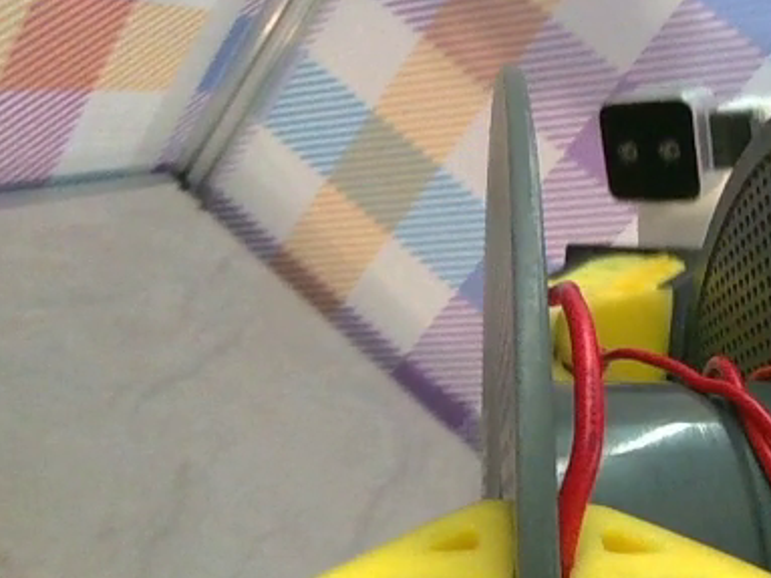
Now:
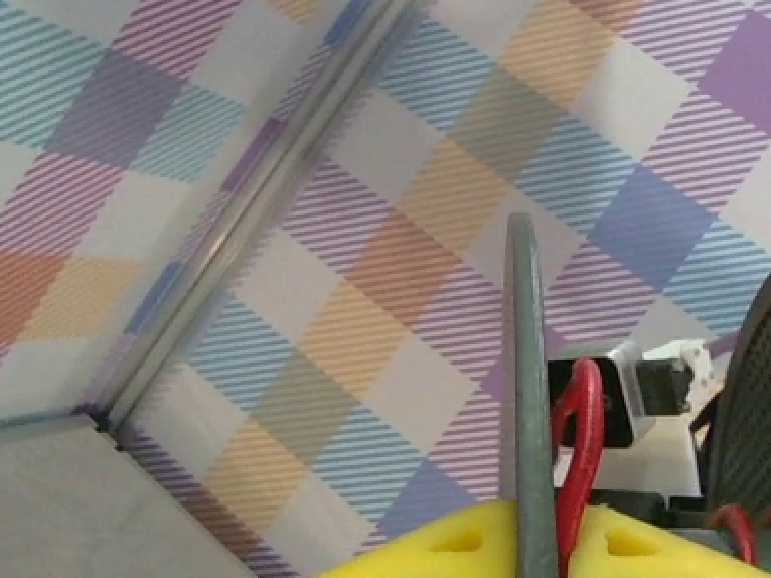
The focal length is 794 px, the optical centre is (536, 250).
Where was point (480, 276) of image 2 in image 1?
[568, 36]
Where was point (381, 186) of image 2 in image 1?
out of view
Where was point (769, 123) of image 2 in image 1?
out of view
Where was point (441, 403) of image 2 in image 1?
hidden
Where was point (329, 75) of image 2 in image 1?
out of view
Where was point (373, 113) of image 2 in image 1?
out of view
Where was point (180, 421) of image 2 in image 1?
[259, 184]
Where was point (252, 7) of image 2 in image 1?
out of view
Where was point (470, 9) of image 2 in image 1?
out of view
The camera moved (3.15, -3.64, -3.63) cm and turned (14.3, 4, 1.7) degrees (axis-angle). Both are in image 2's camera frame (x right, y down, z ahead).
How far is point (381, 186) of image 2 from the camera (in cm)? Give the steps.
Match in image 1: out of view, so can't triangulate
Estimated depth: about 79.8 cm
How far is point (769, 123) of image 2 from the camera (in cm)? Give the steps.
Match in image 1: out of view, so can't triangulate
Estimated depth: about 72.7 cm
